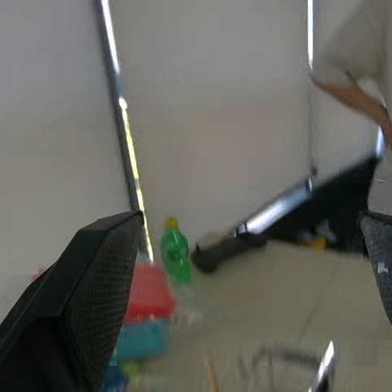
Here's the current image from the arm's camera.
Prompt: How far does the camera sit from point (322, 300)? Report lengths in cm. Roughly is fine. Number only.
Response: 60

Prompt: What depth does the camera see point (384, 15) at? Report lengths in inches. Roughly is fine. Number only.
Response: 32

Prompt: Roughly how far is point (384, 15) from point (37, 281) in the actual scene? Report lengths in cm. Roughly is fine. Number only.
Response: 106

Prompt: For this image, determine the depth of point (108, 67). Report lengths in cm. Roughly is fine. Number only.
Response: 85

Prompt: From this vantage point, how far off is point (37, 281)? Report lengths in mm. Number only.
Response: 70

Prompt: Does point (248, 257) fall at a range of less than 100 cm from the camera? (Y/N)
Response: Y

